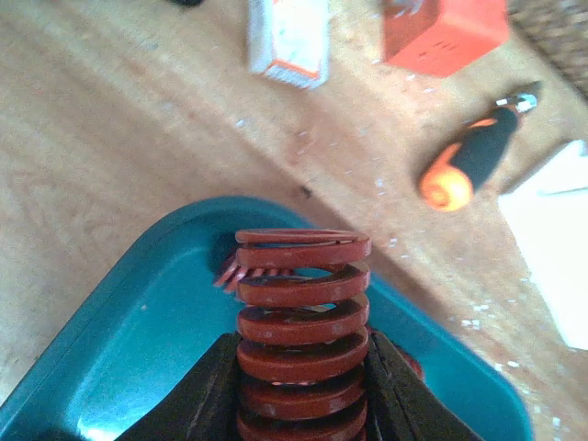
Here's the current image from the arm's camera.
**Question:** distance camera the teal tray at (119, 322)
A) 17.6cm B) 4.3cm C) 8.7cm D) 35.4cm
**Answer:** A

**Question:** the depth at the small white box at (289, 37)?
A) 21.1cm B) 42.8cm
**Answer:** A

**Question:** Guess how far the large red spring at (303, 317) is from the lens.
A) 6.7cm B) 10.5cm
**Answer:** A

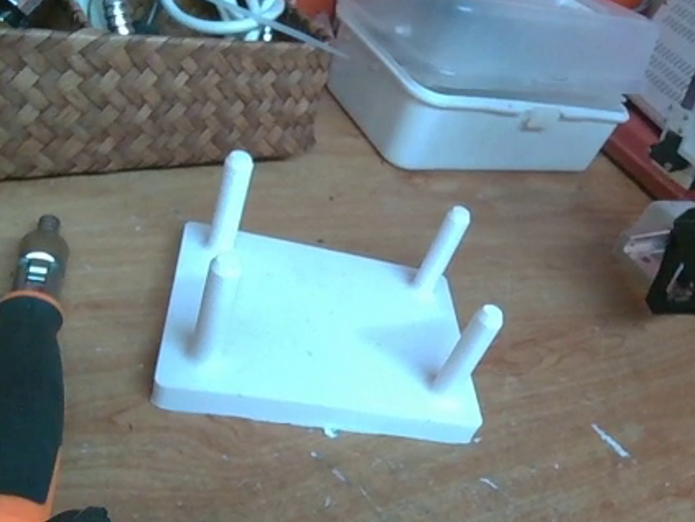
**Question:** distance camera the white lidded box at (489, 58)
A) 48.7cm B) 105.4cm
**Answer:** A

**Question:** the depth at the surface at (519, 372)?
A) 19.9cm B) 38.1cm
**Answer:** B

**Question:** Guess how far the wicker basket at (78, 99) is from the lens.
A) 35.8cm B) 273.0cm C) 70.5cm D) 138.7cm
**Answer:** A

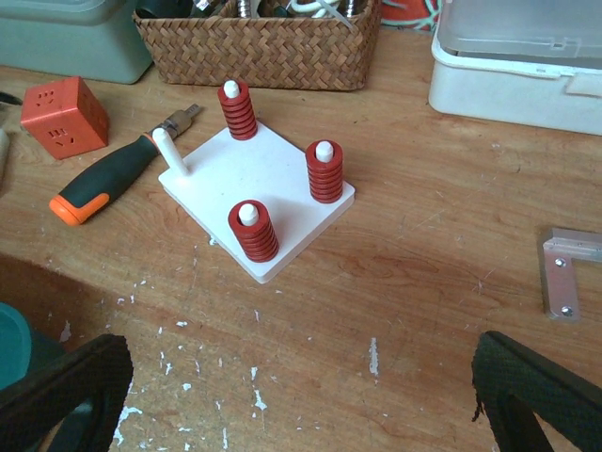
**Question:** distance camera the white peg board at (274, 180)
A) 139.3cm B) 69.8cm C) 35.0cm D) 17.5cm
**Answer:** C

**Question:** the depth at the surface at (47, 395)?
A) 6.7cm B) 3.3cm C) 4.7cm
**Answer:** A

**Question:** Guess how far the surface at (484, 327) is from the lens.
A) 17.1cm B) 44.1cm C) 27.5cm
**Answer:** C

